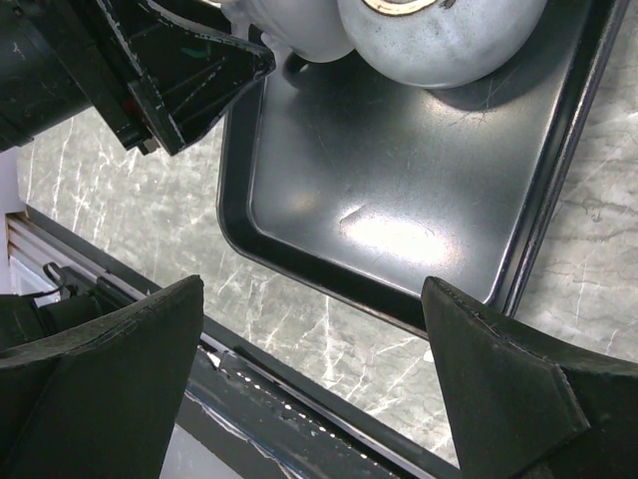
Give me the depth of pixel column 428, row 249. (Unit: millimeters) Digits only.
262
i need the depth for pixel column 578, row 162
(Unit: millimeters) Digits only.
209
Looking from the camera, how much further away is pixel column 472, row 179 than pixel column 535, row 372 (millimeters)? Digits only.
172
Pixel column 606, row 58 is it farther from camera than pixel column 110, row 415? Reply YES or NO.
YES
